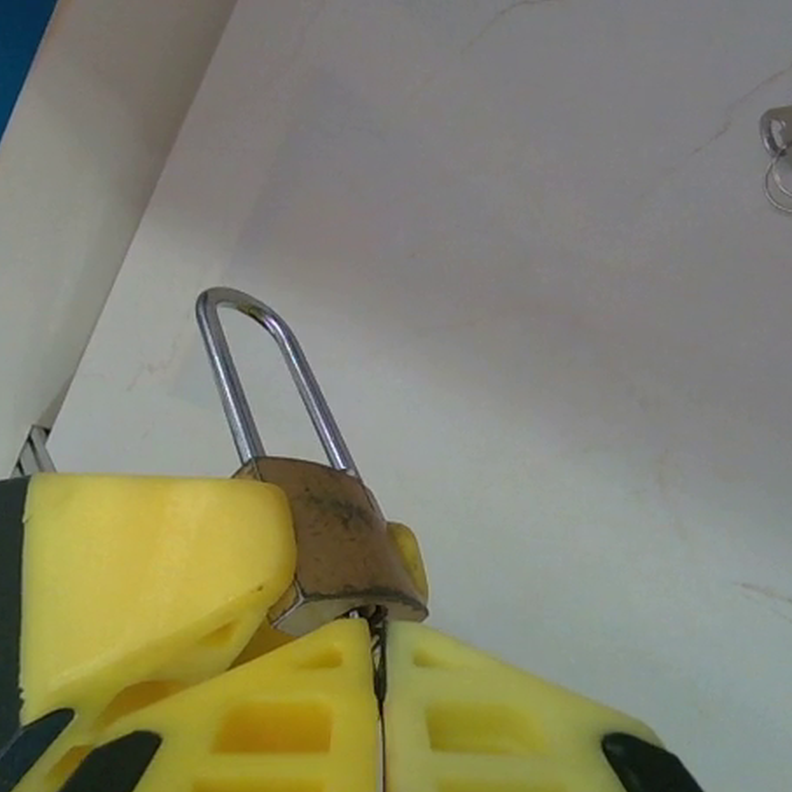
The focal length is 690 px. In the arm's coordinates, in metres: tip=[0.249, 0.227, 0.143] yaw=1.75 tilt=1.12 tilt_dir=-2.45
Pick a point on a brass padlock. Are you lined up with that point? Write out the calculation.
Brass padlock: at (354, 570)
Spot straight below the gripper: (744, 694)
Offset right in the picture ~ -0.002 m
Offset up in the picture ~ 0.012 m
Picture right, in the arm's axes = (cos(yaw), sin(yaw)) = (cos(1.75), sin(1.75)) = (-0.178, 0.984)
Picture up, in the arm's axes = (-sin(yaw), cos(yaw)) = (-0.984, -0.178)
Move = offset right * picture right + offset up * picture up = -0.002 * (-0.178, 0.984) + 0.012 * (-0.984, -0.178) = (-0.011, -0.004) m
New position = tip + move = (0.249, 0.227) + (-0.011, -0.004) = (0.238, 0.223) m
Length of the move = sqrt((-0.011)**2 + (-0.004)**2) = 0.012 m
Lined up (within 0.02 m)? 0.012 < 0.02, so yes
